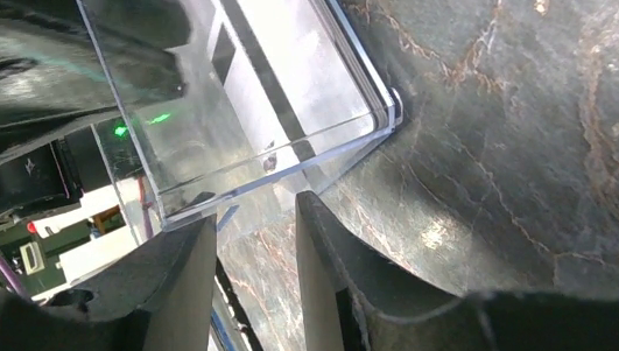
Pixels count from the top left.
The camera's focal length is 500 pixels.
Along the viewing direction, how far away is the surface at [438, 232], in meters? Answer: Approximately 0.131 m
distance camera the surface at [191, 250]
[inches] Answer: Approximately 3.9 in
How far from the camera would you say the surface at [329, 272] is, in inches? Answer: Approximately 3.5 in
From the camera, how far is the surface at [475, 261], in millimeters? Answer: Approximately 123 mm
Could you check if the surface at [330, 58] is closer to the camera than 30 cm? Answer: Yep
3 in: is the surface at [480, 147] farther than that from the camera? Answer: Yep
